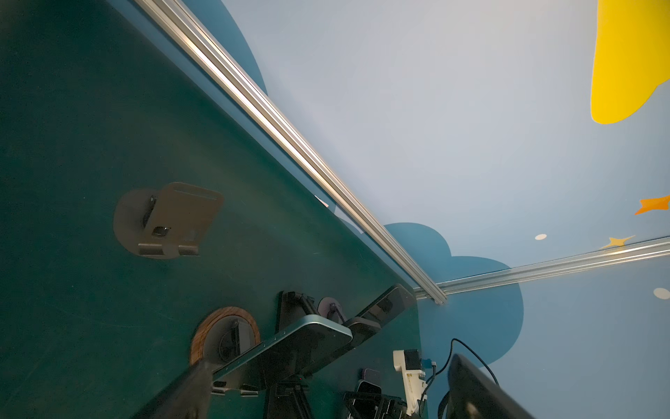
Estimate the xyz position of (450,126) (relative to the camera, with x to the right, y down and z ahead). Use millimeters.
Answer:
(208, -168, 404)

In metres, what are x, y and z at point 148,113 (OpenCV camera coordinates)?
(-0.241, -0.146, 0.310)

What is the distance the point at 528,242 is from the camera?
62.9 cm

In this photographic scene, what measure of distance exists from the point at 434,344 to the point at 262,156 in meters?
0.770

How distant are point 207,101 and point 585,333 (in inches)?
39.42

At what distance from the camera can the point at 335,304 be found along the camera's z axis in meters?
0.495

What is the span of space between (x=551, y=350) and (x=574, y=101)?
59.9 centimetres

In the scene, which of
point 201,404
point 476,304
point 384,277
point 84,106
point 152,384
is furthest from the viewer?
point 476,304

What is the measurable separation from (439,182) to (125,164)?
52.5 cm

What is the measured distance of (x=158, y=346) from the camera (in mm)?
250

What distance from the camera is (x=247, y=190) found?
0.402 meters

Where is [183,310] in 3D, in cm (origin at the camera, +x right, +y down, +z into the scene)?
(-17.4, 8.7, 27.7)

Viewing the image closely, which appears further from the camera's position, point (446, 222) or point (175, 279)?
point (446, 222)

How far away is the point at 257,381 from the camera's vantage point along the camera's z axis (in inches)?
9.95

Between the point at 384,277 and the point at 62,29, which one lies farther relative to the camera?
the point at 384,277

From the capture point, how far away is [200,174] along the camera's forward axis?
34.3cm

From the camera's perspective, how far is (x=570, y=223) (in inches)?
21.91

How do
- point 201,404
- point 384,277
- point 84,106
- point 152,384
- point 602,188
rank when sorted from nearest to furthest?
point 201,404 → point 152,384 → point 84,106 → point 602,188 → point 384,277

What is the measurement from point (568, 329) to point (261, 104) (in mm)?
902

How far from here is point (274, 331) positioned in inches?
14.40

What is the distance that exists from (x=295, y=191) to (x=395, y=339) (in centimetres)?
47.6

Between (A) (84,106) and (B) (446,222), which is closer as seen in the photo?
(A) (84,106)

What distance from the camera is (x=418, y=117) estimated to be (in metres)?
0.396
